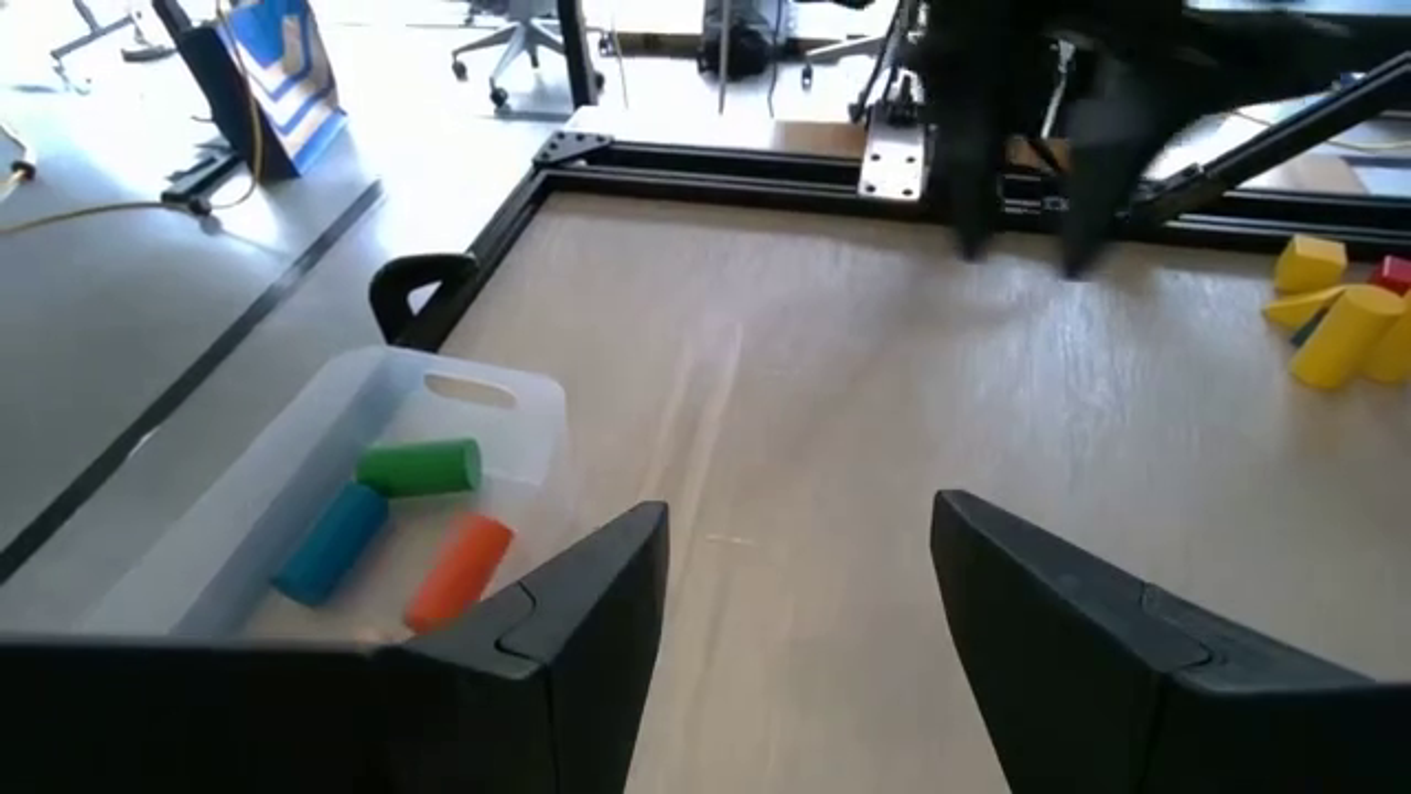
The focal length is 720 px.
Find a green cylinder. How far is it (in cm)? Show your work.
Pixel: (413, 470)
Opposite edges: (355, 476), (478, 463)
Apparent span = sqrt((478 - 355)^2 + (476 - 463)^2) = 124 px
True span: about 6.5 cm
Distance = focal length * true span / apparent span = 720 * 6.5 / 124 = 37.7 cm
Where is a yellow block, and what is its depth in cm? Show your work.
Pixel: (1370, 307)
Opposite edges: (1324, 317), (1368, 354)
Apparent span = sqrt((1368 - 1324)^2 + (354 - 317)^2) = 57 px
True span: about 3.3 cm
Distance = focal length * true span / apparent span = 720 * 3.3 / 57 = 41.7 cm
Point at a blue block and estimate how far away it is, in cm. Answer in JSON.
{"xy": [356, 517], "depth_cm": 37.4}
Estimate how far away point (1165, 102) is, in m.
0.239
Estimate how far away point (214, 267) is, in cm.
210.3
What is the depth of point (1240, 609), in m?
0.350
